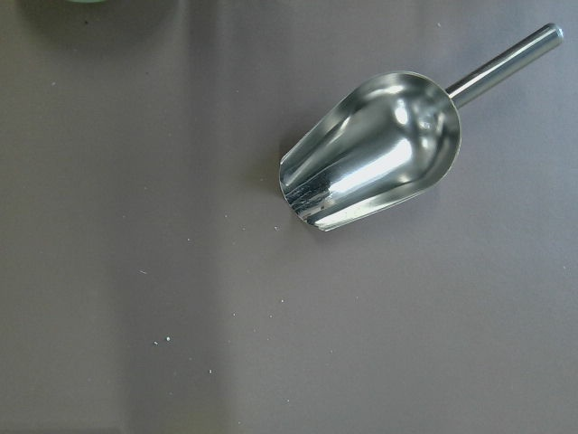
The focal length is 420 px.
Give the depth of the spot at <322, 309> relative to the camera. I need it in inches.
About 14.2 inches.
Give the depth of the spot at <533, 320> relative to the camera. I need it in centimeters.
That's 36.9 centimeters.
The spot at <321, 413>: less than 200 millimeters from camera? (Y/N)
N
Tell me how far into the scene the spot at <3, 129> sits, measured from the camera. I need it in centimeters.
About 34.9 centimeters from the camera.
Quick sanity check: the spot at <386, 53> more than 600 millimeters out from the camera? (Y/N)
N
